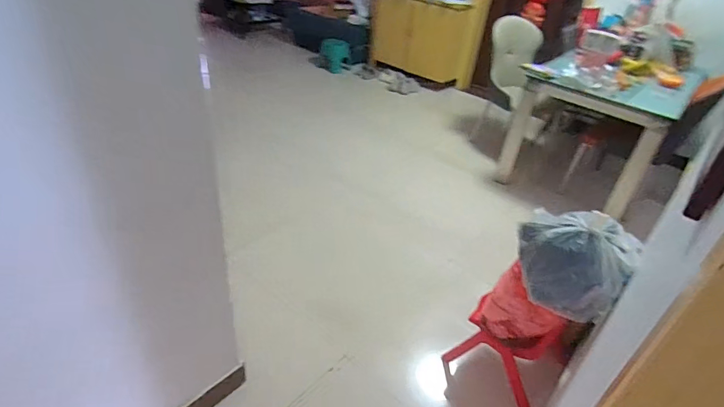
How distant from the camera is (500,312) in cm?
144.0

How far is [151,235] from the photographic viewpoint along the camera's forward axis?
46.59 inches

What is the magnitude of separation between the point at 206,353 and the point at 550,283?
111.1cm

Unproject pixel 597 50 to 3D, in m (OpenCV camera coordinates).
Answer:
(1.249, -0.814, 2.265)

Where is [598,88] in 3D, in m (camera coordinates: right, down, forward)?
(1.245, -0.602, 2.242)

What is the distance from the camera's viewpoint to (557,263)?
1.23 m

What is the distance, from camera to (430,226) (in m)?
2.66

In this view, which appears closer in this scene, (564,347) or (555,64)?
(564,347)

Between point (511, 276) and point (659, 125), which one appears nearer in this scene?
point (511, 276)

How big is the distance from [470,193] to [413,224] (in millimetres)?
418

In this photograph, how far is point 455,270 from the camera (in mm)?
2495

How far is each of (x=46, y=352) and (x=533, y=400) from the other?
5.263 ft

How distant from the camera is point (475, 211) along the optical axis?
8.582ft

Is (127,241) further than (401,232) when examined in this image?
No

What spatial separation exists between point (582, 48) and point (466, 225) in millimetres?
1168

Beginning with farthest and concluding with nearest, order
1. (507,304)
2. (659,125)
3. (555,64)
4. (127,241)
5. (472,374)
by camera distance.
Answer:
(555,64) → (659,125) → (472,374) → (507,304) → (127,241)

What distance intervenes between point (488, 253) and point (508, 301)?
1.02m

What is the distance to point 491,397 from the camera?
1.53 m

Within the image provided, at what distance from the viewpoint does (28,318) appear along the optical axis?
109.7 cm

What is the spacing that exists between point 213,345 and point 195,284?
243 mm

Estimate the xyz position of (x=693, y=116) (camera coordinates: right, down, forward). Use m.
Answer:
(1.616, -0.426, 2.080)

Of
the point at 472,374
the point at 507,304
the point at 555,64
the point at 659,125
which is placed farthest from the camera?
the point at 555,64

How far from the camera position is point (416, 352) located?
94.90 inches
